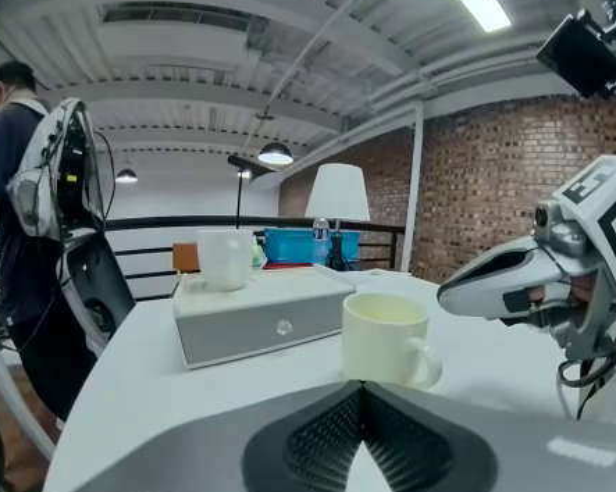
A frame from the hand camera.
Between the surface at (488,195) and the surface at (366,256), the more distant from the lens is the surface at (366,256).
Checking the surface at (447,193) against the surface at (387,412), the farther from the camera turns out to be the surface at (447,193).
The distance from the camera to the surface at (367,139) is 3.14 metres.
The surface at (248,127) has a depth from the camera of 4.29 metres.
The distance from the camera to the surface at (245,185) is 5.49 metres.
